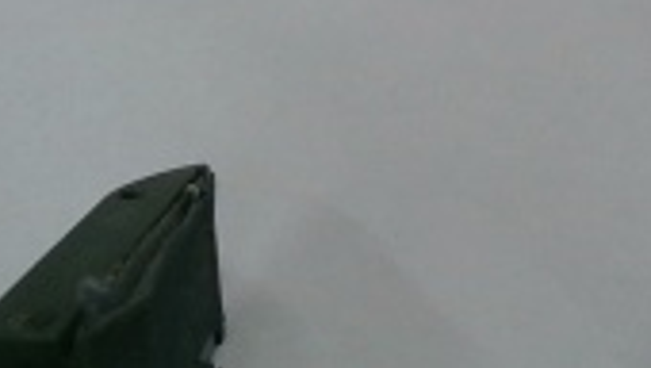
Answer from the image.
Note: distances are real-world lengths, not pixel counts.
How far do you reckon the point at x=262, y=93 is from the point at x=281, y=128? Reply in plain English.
Between the point at x=262, y=93 and the point at x=281, y=128, the distance is 0.7 centimeters.
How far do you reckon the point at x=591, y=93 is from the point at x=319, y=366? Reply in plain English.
Between the point at x=591, y=93 and the point at x=319, y=366, the distance is 5.6 centimeters.
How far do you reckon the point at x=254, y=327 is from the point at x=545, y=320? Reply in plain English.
Between the point at x=254, y=327 and the point at x=545, y=320, the distance is 3.8 centimeters.
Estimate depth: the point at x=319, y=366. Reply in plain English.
The distance between the lens and the point at x=319, y=366 is 10.7 centimeters.
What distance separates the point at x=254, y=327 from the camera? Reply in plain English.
Along the camera's viewing axis, the point at x=254, y=327 is 11.0 centimeters out.
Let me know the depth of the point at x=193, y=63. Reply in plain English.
Relative to the camera, the point at x=193, y=63 sits at a depth of 13.1 centimeters.
